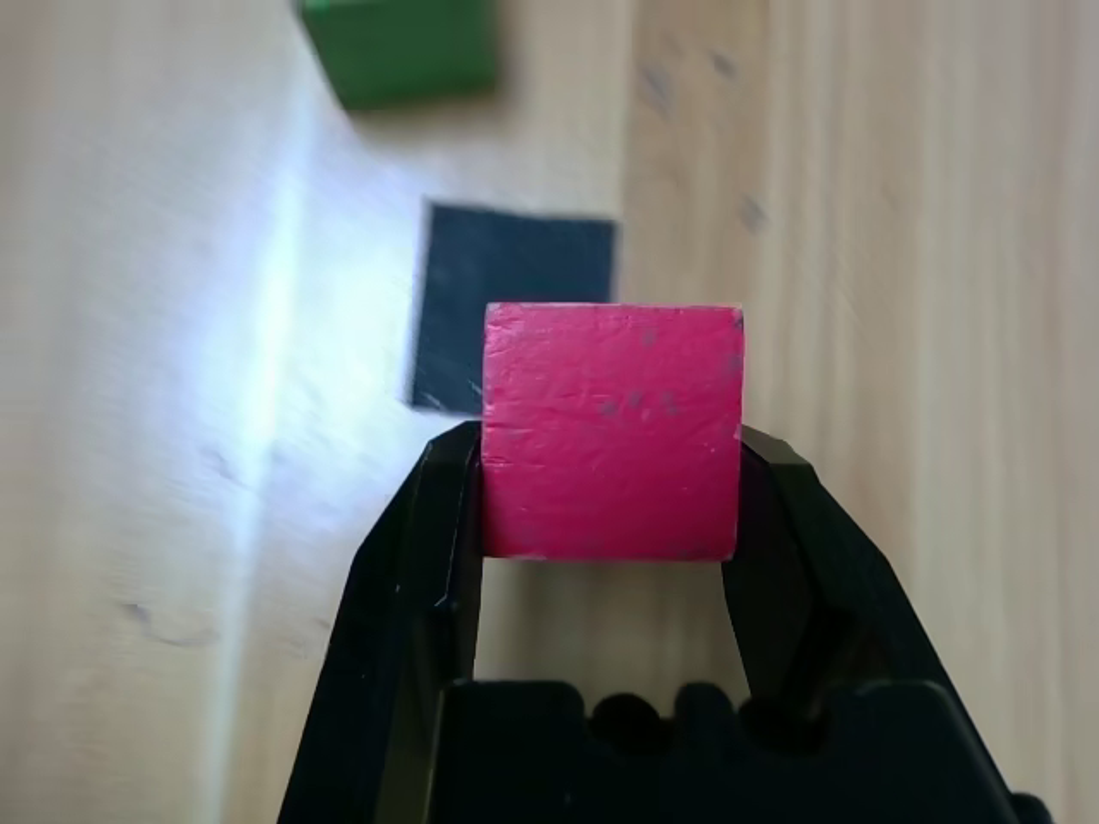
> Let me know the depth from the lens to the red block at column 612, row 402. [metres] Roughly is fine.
0.10 m.
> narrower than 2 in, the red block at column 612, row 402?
Yes.
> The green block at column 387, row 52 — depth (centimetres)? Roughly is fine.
16 cm.
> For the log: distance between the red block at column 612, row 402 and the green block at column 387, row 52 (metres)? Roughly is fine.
0.11 m.
